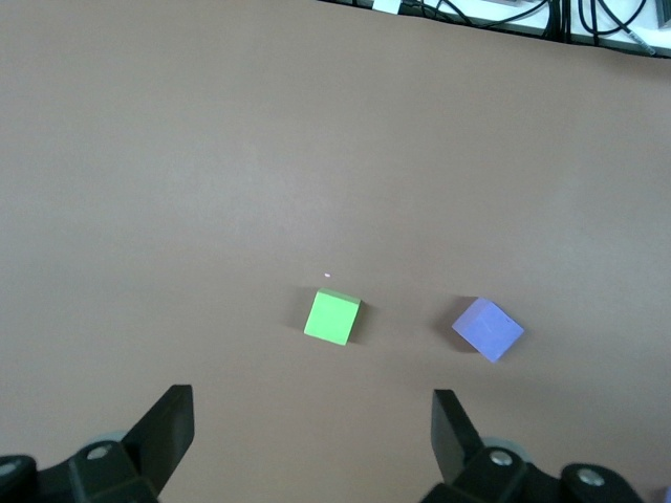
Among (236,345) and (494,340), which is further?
(236,345)

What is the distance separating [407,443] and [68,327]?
1.841 feet

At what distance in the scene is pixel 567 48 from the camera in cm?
57.8

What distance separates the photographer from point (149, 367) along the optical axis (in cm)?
63.4

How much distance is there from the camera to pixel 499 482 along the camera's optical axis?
0.10m

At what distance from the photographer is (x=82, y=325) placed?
0.64m

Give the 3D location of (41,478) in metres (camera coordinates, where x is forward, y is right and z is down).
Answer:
(0.101, -0.074, 0.056)

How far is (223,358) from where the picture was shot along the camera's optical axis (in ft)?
2.05

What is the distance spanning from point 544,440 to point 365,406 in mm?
264

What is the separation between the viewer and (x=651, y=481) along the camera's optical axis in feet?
1.88

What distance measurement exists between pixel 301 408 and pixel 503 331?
31.4 centimetres

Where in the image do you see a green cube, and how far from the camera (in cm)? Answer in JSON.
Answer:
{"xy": [332, 316], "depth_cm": 55.2}

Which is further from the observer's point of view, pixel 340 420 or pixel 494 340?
pixel 340 420

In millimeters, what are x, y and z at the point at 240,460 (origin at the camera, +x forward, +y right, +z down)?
(624, -152, 316)

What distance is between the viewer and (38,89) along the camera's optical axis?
64.6 cm

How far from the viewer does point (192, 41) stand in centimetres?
62.4

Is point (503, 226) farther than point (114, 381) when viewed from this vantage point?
No

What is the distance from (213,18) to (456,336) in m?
0.61
